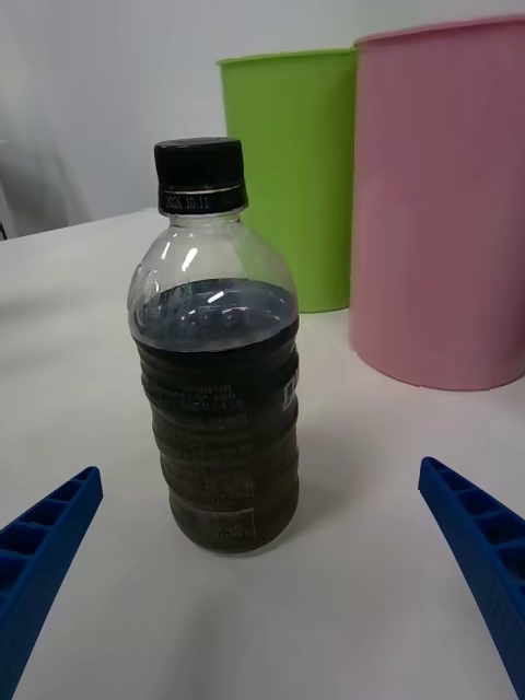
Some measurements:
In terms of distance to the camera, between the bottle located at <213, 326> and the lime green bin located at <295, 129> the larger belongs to the lime green bin.
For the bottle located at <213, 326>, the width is 6.1 centimetres.
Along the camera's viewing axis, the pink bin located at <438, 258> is 27.3 centimetres out.
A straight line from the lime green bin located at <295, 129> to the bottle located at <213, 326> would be 26.7 centimetres long.
